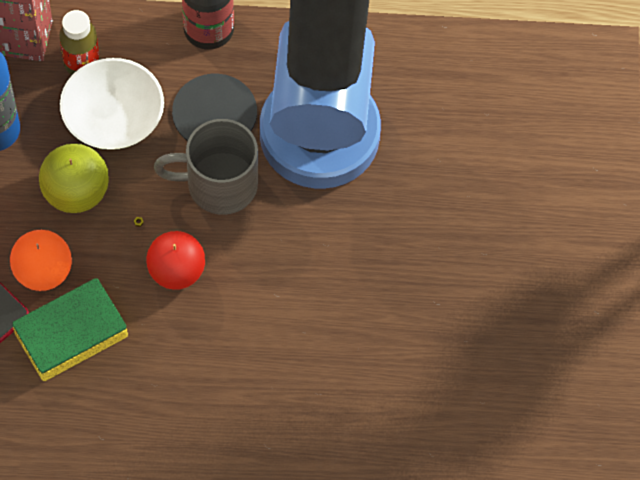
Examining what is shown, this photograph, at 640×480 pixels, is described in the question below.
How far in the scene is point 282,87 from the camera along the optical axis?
2.30m

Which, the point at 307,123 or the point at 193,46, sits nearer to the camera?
the point at 307,123

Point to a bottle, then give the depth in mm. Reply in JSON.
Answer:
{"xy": [78, 41], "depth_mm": 2416}

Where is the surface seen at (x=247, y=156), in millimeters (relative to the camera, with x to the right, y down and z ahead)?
(-82, -94, 2419)

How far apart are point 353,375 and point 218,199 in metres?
0.25

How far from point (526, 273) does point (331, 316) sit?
0.22 metres

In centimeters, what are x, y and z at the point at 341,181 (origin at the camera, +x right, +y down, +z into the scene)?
(2.4, -6.6, 241.7)

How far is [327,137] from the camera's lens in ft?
7.66

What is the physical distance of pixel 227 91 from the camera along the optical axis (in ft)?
8.11

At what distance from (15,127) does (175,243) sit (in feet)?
0.81

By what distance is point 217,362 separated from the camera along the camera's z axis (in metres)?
2.33

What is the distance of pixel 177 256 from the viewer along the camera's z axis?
2.32m

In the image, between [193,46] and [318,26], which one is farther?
[193,46]

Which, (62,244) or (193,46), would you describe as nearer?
(62,244)

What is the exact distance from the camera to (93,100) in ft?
8.08

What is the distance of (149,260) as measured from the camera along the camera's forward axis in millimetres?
2337

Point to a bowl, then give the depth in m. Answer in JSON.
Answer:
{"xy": [111, 103], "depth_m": 2.462}

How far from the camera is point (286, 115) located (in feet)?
7.54

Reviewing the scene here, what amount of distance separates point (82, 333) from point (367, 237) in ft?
1.11
